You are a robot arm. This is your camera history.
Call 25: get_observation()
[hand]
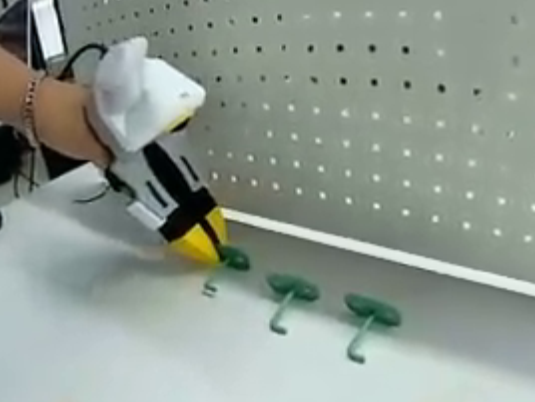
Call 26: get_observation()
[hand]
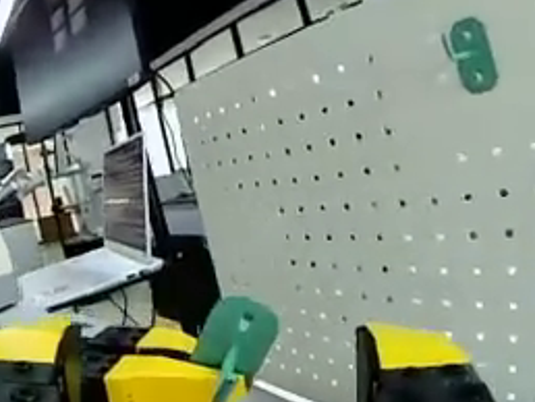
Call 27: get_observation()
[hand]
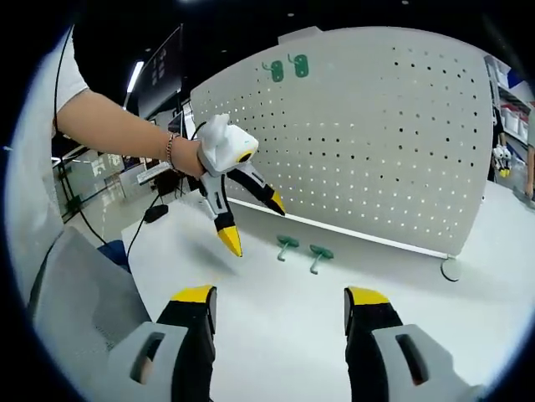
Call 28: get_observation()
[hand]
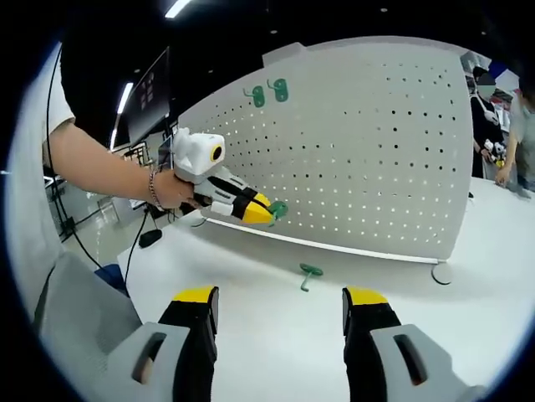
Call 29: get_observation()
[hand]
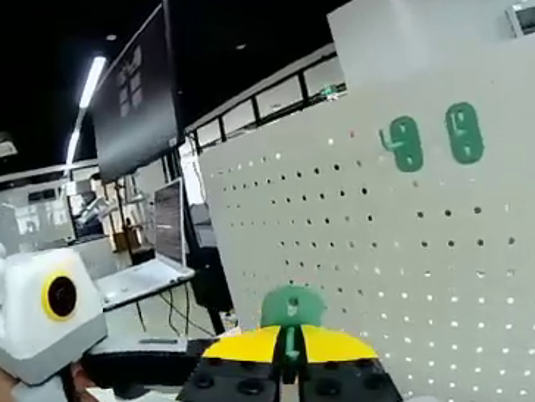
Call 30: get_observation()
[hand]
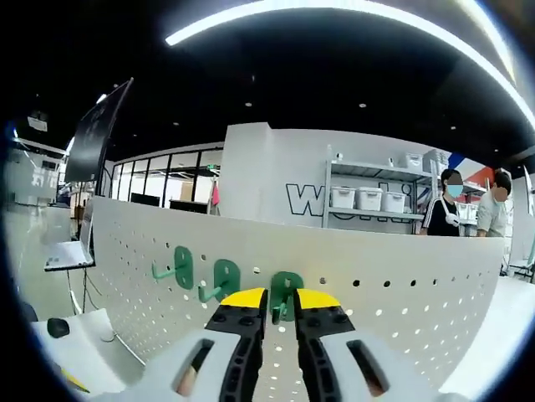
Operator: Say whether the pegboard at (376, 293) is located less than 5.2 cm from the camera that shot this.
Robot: no
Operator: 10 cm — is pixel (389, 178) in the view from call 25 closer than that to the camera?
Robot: no
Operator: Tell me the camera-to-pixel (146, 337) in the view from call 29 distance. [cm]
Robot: 19.0
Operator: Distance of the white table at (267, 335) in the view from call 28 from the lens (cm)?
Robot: 19.3
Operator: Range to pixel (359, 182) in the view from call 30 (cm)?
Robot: 236.5
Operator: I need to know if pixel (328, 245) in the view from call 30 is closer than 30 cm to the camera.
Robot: yes
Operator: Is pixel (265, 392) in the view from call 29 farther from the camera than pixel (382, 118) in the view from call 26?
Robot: no
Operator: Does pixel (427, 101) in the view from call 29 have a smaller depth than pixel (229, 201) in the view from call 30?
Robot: yes
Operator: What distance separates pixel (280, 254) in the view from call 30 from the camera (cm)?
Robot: 12.9
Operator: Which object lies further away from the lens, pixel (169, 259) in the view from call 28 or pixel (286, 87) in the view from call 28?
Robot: pixel (169, 259) in the view from call 28
